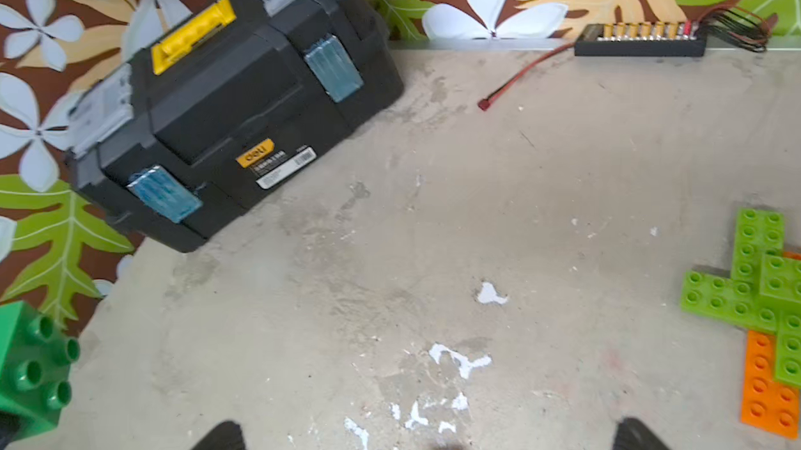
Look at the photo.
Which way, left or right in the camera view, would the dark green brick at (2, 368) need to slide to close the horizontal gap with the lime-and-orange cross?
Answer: right
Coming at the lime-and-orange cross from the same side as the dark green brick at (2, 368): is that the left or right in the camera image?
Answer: left
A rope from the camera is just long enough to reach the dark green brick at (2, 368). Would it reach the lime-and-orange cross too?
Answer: no
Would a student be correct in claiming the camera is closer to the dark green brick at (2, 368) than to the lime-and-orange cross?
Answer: yes
